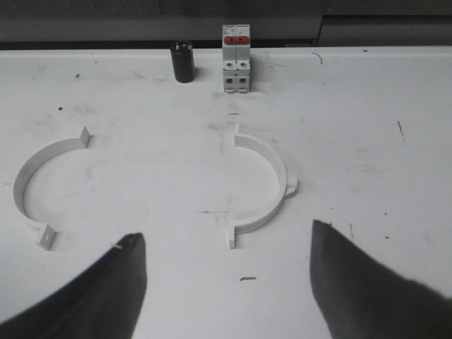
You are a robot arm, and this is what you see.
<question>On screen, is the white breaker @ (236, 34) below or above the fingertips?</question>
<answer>above</answer>
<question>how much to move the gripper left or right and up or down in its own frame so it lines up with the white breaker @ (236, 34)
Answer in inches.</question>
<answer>0.4 inches right, 2.6 inches up</answer>
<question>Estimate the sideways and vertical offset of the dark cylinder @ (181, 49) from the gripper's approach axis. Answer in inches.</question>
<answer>2.4 inches left, 1.9 inches up</answer>
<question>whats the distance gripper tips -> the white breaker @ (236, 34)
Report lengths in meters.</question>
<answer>0.374 meters</answer>
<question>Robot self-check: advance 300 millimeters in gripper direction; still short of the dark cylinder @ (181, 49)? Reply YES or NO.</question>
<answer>YES</answer>
